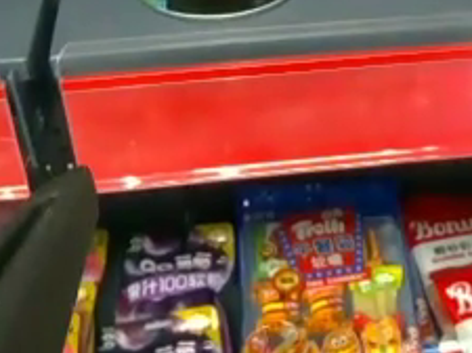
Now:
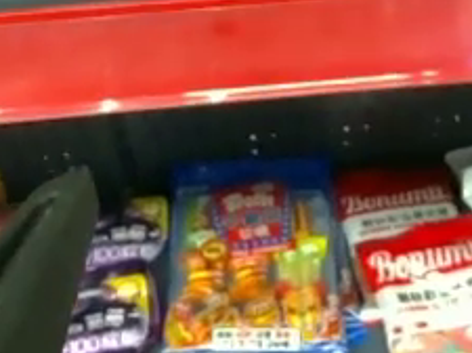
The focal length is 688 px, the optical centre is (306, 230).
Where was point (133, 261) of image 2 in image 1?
[200, 291]
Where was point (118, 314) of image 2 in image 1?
[189, 347]
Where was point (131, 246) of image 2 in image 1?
[197, 275]
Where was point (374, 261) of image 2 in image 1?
[454, 292]
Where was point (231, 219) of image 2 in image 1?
[303, 247]
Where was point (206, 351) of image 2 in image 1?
out of view
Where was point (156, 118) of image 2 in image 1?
hidden
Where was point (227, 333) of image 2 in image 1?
out of view
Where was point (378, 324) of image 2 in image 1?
out of view
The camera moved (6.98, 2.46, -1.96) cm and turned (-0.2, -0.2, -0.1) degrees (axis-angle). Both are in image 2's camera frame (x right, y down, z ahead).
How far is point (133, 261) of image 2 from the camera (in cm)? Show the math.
In image 1: (200, 291)
Lens distortion: small
With the camera's turn undone = (200, 291) rotated by (0.2, 0.2, 0.1) degrees = (202, 288)
Shift in x = 202 - 133 = 69 px
Pixels from centre = 202 - 306 = -104 px
Depth = (focal length * move right - pixels from centre * move ahead) / shift = (688 * 6.98 - (-104) * (-1.96)) / 69 = (4802.24 - 203.84) / 69 = 4598.4 / 69 = 66.6 cm
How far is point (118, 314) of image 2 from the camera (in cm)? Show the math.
In image 1: (189, 347)
Lens distortion: small
With the camera's turn undone = (189, 347) rotated by (0.2, 0.2, 0.1) degrees = (191, 344)
Shift in x = 191 - 118 = 73 px
Pixels from centre = 191 - 306 = -115 px
Depth = (focal length * move right - pixels from centre * move ahead) / shift = (688 * 6.98 - (-115) * (-1.96)) / 73 = (4802.24 - 225.4) / 73 = 4576.84 / 73 = 62.7 cm
